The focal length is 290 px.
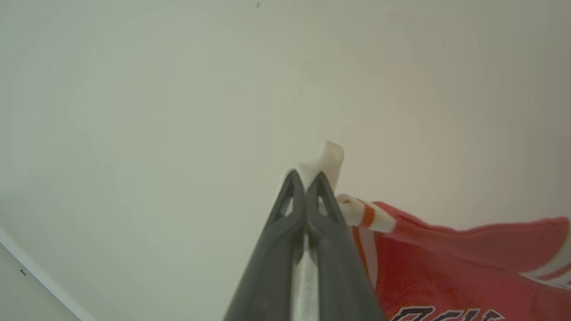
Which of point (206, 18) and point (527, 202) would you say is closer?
point (527, 202)

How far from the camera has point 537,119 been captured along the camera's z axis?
11.34 inches

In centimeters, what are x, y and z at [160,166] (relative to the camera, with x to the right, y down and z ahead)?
(-20.0, 1.0, 49.8)

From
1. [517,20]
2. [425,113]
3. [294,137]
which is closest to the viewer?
[517,20]

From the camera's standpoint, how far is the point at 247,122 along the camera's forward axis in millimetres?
460

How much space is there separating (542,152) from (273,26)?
14.57 inches

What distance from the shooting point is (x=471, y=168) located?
1.128 feet

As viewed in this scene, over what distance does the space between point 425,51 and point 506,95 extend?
103mm

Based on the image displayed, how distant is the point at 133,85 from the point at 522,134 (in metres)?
0.545

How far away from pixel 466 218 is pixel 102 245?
61.8 centimetres

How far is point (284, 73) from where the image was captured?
0.430 m

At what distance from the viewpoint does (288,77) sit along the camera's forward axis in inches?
16.90

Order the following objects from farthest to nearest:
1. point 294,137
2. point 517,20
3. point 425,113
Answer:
1. point 294,137
2. point 425,113
3. point 517,20

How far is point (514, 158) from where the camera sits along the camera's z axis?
31.1 centimetres

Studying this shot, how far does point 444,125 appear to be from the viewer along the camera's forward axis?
34.9 cm

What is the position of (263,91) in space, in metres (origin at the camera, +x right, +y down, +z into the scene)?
(-0.032, -0.102, 0.448)

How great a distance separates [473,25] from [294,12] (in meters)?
0.222

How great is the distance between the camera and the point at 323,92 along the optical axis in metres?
0.413

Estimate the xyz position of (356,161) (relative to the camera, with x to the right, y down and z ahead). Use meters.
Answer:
(0.104, 0.002, 0.423)

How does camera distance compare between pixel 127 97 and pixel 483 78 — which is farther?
pixel 127 97

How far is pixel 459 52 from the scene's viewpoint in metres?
0.316

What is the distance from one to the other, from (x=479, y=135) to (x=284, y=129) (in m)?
0.262
